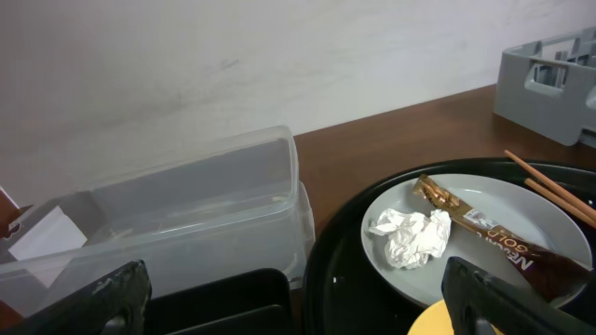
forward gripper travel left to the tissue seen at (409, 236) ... 160 millimetres
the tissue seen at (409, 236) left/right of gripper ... Right
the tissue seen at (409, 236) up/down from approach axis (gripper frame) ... Down: 114 millimetres
